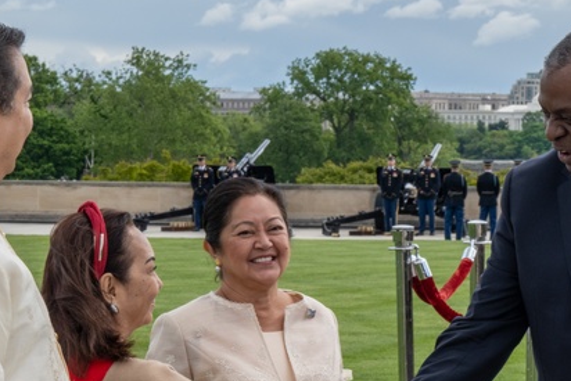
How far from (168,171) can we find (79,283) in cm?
4212

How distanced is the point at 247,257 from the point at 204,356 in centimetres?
35

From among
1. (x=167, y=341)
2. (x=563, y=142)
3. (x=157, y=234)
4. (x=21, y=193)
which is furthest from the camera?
(x=21, y=193)

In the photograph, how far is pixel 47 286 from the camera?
4351mm

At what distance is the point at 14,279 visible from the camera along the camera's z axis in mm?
3475

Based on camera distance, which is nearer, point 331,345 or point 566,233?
point 566,233

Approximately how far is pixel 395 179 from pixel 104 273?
33588 millimetres

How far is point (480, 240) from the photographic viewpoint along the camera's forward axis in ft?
22.2

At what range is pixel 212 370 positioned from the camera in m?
4.96

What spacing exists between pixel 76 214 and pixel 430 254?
23.9 meters

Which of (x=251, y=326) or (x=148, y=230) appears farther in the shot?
(x=148, y=230)

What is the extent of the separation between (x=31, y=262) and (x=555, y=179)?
69.5 feet

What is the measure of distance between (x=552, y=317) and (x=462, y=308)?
15.3m

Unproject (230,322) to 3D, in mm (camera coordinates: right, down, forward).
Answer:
(-178, 427, 5043)

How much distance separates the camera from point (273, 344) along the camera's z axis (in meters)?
5.08

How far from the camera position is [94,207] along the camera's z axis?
168 inches

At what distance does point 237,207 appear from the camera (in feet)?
16.8

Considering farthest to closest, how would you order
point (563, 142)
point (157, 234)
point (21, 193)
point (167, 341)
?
point (21, 193) → point (157, 234) → point (167, 341) → point (563, 142)

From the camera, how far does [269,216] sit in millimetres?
5095

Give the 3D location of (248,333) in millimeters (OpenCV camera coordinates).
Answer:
(-119, 463, 5038)

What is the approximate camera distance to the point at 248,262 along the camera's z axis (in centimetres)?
503

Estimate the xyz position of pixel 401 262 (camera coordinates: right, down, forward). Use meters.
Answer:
(0.49, 0.31, 6.60)
